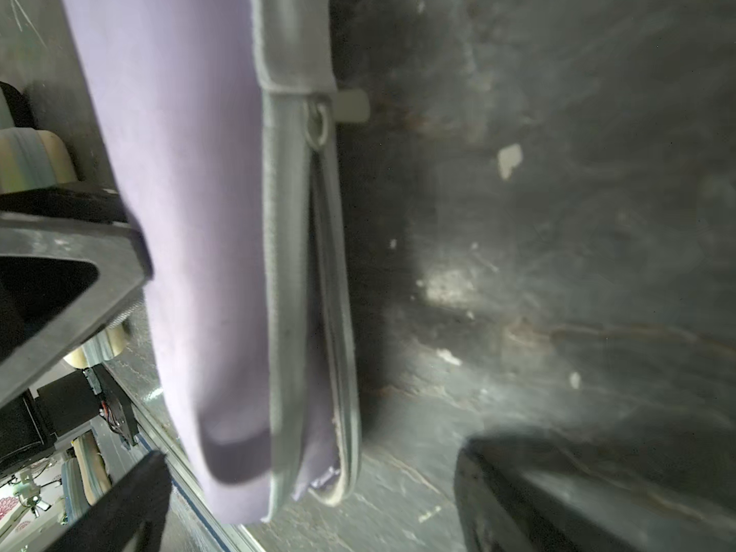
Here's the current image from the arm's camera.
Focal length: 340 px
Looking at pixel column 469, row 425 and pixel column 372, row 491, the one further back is pixel column 372, row 491.
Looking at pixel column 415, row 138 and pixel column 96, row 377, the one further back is pixel column 96, row 377.
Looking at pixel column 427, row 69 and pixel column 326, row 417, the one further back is pixel column 326, row 417.
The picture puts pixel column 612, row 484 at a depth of 8.4 centimetres.
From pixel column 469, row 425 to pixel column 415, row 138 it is 7.3 centimetres.
